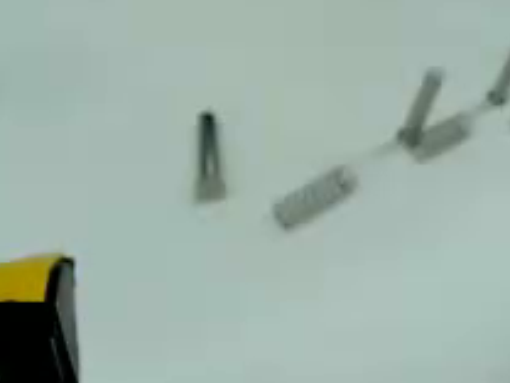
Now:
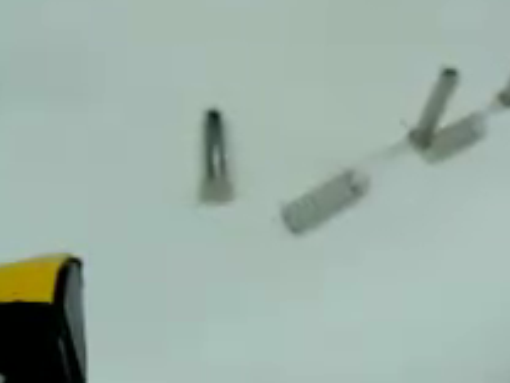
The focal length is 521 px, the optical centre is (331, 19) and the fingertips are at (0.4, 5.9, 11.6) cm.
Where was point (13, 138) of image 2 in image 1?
[15, 142]
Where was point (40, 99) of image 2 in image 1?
[41, 104]
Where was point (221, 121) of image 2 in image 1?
[215, 123]
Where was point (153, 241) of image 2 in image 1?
[149, 240]
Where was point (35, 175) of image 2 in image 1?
[36, 178]
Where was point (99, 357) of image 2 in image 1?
[93, 359]
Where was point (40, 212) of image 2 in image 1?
[40, 212]
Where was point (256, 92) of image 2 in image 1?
[249, 94]
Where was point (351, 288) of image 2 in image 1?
[342, 282]
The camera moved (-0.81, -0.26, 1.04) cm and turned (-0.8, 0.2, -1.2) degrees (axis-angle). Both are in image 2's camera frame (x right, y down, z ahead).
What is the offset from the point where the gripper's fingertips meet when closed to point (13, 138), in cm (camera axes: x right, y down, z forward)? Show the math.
In image 1: (15, 142)
Lens distortion: noticeable, but triangulation still works here
Without the rotation = (15, 142) rotated by (0.8, -0.2, 1.2) degrees = (11, 128)
Disparity in y = 128 - 138 = -10 px
Pixels from centre = 128 - 19 = 109 px
Depth = (focal length × move down - pixels from centre × move ahead) / disparity = (521 × (-0.26) - 109 × 1.04) / (-10) = (-135.46 - 113.36) / (-10) = -248.82 / (-10) = 24.9 cm
Right of the camera ≈ -18.0 cm
Down from the camera ≈ 6.7 cm
From the fingertips = (right, down, depth) - fingertips = (-18.0, 6.7, 24.9) - (0.4, 5.9, 11.6) = (-18.4, 0.8, 13.3) cm
Between the fingers? no
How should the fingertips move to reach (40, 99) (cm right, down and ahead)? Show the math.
In image 1: (41, 104)
Lens distortion: too large to triangulate
Depth by eye ≈ 27.8 cm
Right of the camera ≈ -17.7 cm
Down from the camera ≈ 4.8 cm
From the fingertips = (right, down, depth) - fingertips = (-17.7, 4.8, 27.8) - (0.4, 5.9, 11.6) = (-18.1, -1.1, 16.2) cm
Between the fingers? no
